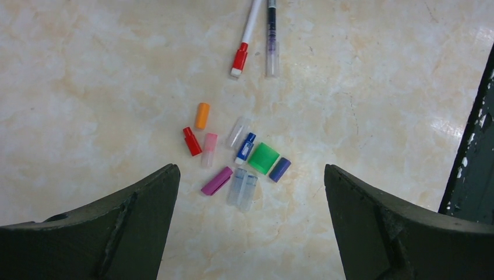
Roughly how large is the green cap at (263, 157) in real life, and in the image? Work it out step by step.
Physical span ≈ 2.9 cm
Edges: (256, 168), (270, 148)
Apparent span = √((270 − 256)² + (168 − 148)²) = 24 px
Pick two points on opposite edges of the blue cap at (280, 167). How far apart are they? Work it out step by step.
Physical span ≈ 2.9 cm
Edges: (272, 179), (287, 159)
Apparent span = √((287 − 272)² + (179 − 159)²) = 25 px
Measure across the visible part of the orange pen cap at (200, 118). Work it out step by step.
Physical span ≈ 3.1 cm
Edges: (199, 128), (204, 102)
Apparent span = √((204 − 199)² + (128 − 102)²) = 26 px
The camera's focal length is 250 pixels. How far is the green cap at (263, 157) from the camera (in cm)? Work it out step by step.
Distance from the camera = focal length × physical span ÷ apparent span = 250 × 2.9 ÷ 24 = 30.2 cm
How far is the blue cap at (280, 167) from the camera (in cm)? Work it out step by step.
Distance from the camera = focal length × physical span ÷ apparent span = 250 × 2.9 ÷ 25 = 29.0 cm
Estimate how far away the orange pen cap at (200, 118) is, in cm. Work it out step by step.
Distance from the camera = focal length × physical span ÷ apparent span = 250 × 3.1 ÷ 26 = 29.8 cm
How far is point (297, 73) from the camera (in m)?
0.314
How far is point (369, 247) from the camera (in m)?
0.093
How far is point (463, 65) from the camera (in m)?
0.332
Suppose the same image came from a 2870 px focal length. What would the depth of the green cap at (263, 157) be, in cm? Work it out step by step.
Distance from the camera = focal length × physical span ÷ apparent span = 2870 × 2.9 ÷ 24 = 346.8 cm
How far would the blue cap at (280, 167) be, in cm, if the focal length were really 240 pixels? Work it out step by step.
Distance from the camera = focal length × physical span ÷ apparent span = 240 × 2.9 ÷ 25 = 27.8 cm
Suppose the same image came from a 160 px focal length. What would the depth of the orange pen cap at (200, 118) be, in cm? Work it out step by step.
Distance from the camera = focal length × physical span ÷ apparent span = 160 × 3.1 ÷ 26 = 19.1 cm
